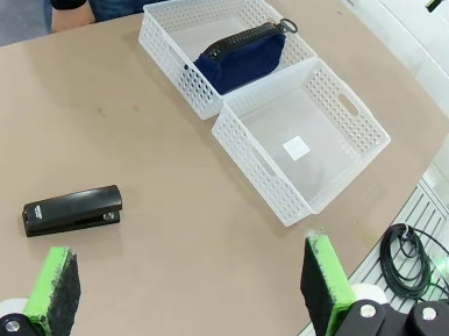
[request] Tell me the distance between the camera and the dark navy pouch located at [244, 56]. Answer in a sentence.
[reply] The dark navy pouch located at [244, 56] sits about 70.4cm away.
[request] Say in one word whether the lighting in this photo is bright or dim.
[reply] Bright
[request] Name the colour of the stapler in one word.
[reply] Black
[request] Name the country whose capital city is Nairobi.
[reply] Kenya
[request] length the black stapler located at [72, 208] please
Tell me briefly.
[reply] Probably 11.7cm.
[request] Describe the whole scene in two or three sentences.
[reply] A light brown tabletop holds a black stapler on the left and two white perforated plastic baskets towards the upper right, one of them with a dark navy zipped pouch in it. Green and black gripper fingers reach in from the bottom edge. A person's hand is partly visible at the top left, and a coiled black cable lies at the right.
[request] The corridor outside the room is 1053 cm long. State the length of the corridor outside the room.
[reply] 1053 cm
